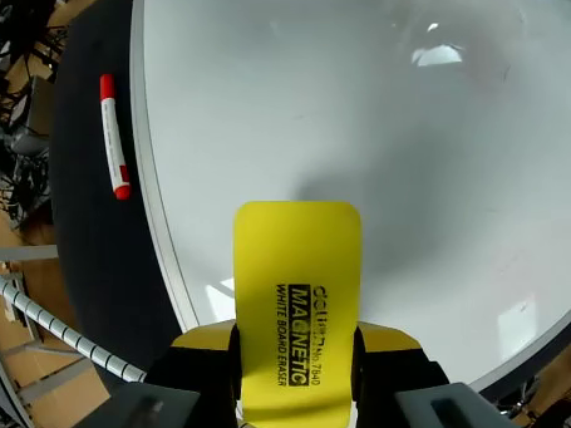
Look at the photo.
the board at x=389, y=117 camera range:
17.4 centimeters
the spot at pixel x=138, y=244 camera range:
19.7 centimeters
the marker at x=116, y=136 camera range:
19.9 centimeters
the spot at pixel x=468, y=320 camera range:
16.0 centimeters
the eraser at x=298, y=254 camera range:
9.2 centimeters
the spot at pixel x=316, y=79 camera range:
18.1 centimeters
